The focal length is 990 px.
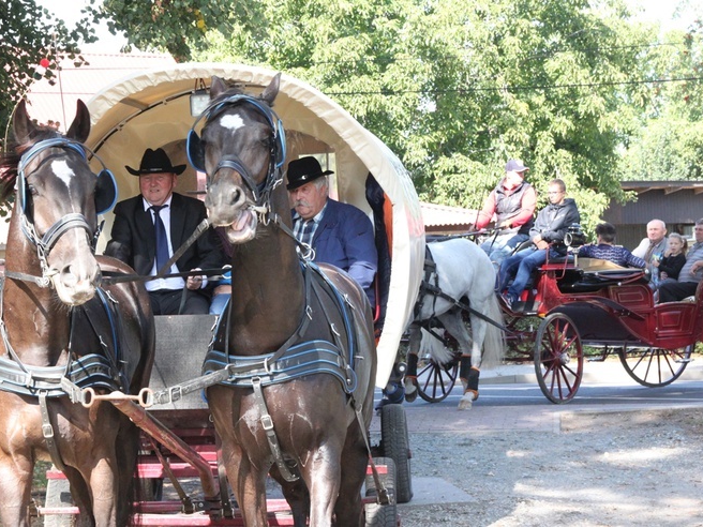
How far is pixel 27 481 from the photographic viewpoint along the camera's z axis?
14.6ft

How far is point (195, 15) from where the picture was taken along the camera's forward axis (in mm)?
8855

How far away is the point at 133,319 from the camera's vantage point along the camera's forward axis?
5.61 m

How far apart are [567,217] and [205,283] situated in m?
6.86

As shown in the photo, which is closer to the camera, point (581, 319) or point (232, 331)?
point (232, 331)

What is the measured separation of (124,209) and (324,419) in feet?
8.47

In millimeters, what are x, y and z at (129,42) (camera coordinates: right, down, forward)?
(-1989, -1980, 8862)

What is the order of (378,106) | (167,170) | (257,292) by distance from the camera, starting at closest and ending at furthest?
(257,292)
(167,170)
(378,106)

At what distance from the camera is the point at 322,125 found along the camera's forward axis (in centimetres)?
723

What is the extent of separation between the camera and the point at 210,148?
14.2ft

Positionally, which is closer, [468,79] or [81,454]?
[81,454]

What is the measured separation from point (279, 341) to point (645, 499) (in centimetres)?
410

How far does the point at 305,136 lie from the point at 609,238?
679cm

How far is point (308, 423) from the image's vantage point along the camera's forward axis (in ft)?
14.8

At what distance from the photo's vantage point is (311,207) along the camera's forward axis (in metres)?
6.31

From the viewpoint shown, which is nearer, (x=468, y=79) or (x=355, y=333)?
(x=355, y=333)

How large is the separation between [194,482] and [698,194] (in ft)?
96.3

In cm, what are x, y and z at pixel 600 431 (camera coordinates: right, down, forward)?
(256, 172, 1026)

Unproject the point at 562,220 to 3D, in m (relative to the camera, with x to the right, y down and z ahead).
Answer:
(2.56, -0.53, 12.11)

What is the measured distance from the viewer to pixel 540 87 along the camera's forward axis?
25.8 metres

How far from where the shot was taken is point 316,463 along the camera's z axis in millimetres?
4510

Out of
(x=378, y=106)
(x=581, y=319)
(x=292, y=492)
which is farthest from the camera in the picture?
(x=378, y=106)

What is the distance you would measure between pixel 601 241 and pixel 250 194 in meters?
9.92
